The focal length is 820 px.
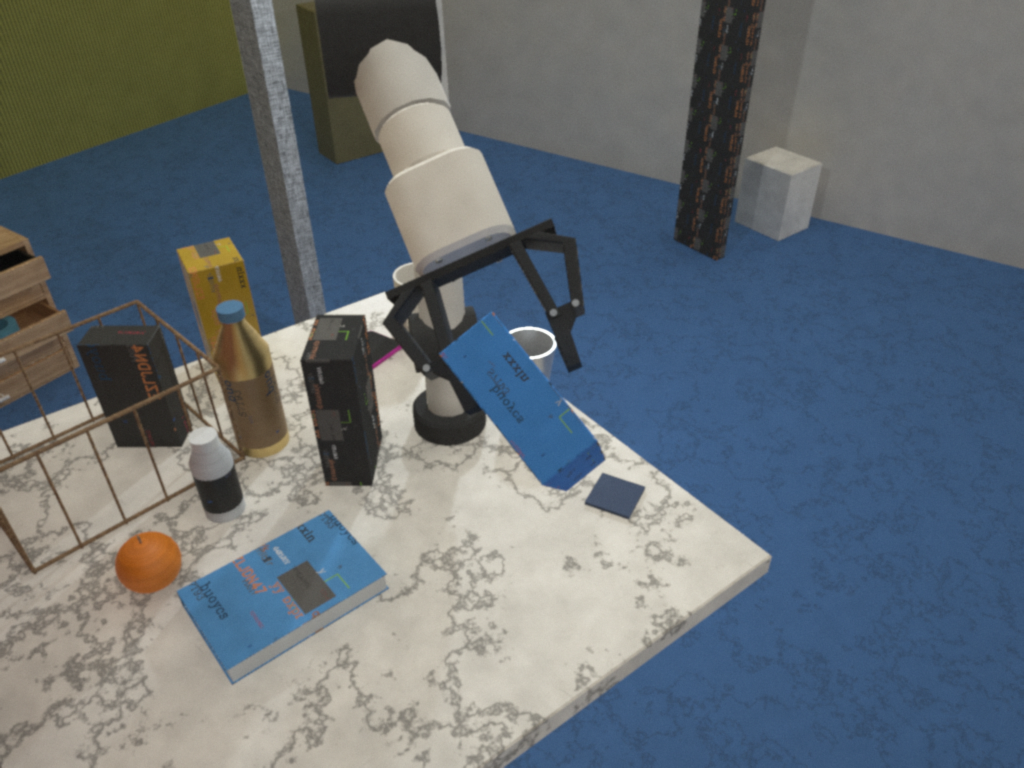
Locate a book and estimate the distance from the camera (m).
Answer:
(281, 594), 0.829 m

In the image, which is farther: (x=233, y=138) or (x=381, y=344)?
(x=233, y=138)

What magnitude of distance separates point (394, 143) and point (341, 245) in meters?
2.70

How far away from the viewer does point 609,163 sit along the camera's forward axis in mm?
3710

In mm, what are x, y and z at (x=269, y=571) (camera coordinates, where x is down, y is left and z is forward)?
(195, 253, 853)

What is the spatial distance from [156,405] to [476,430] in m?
0.39

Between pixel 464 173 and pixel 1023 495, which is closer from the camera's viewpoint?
pixel 464 173

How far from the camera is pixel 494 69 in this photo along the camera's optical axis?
149.96 inches

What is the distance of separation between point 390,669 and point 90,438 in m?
0.40

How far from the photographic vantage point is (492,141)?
13.090ft

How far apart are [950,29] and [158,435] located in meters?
2.81

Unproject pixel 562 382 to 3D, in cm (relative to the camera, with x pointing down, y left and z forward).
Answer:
(-0.4, -15.0, 243.2)

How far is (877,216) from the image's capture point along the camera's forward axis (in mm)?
3144

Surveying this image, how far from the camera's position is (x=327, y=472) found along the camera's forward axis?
0.97m

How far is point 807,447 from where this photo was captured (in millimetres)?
2190

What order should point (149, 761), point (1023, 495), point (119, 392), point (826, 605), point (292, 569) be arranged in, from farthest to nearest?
point (1023, 495), point (826, 605), point (119, 392), point (292, 569), point (149, 761)

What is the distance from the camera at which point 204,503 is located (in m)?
0.93

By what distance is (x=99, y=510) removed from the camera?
37.75 inches
